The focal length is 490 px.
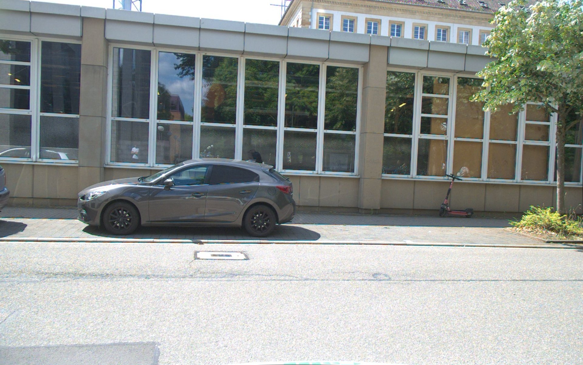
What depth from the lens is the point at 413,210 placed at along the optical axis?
1477 centimetres

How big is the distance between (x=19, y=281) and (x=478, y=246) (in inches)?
326

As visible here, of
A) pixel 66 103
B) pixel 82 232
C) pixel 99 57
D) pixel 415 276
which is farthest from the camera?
pixel 66 103

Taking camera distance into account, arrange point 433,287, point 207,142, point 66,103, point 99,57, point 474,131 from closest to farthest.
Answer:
point 433,287 → point 99,57 → point 207,142 → point 474,131 → point 66,103

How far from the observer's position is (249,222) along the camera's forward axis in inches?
392

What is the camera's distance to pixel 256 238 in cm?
974

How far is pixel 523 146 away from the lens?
15481 mm

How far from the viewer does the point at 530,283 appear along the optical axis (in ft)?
22.4

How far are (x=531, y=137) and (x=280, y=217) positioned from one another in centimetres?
991

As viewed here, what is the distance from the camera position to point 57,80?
100 ft

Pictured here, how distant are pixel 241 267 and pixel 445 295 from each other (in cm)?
281

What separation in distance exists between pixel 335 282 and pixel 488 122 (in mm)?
10767

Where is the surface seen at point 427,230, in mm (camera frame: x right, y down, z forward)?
(3139, 1149, 11728)

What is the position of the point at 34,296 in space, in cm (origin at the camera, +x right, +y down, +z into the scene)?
(-285, 121, 534)

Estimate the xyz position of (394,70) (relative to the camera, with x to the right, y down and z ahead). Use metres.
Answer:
(2.92, -3.08, 14.57)

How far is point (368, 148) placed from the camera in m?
14.0

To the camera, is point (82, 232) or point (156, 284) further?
point (82, 232)

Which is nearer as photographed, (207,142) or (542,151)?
(207,142)

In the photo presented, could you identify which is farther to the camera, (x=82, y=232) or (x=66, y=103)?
(x=66, y=103)

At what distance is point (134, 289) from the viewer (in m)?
5.74

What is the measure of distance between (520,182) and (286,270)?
1096 centimetres

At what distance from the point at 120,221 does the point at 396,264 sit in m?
5.23

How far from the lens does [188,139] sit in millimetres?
13599
